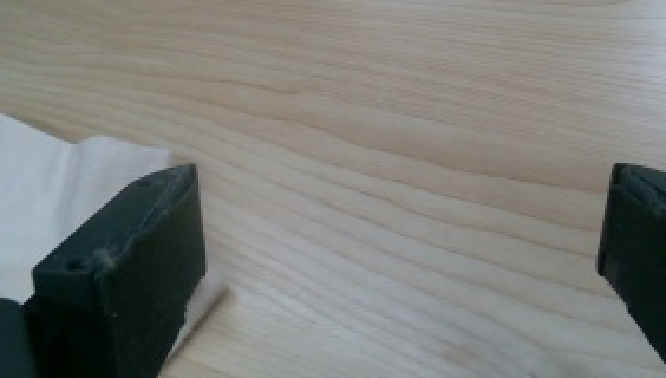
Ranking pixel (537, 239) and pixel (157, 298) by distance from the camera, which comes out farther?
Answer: Farther: pixel (537, 239)
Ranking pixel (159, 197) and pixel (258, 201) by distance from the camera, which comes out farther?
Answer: Farther: pixel (258, 201)
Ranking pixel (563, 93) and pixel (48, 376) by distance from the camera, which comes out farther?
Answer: Farther: pixel (563, 93)
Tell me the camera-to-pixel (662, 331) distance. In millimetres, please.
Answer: Looks like 78 millimeters.
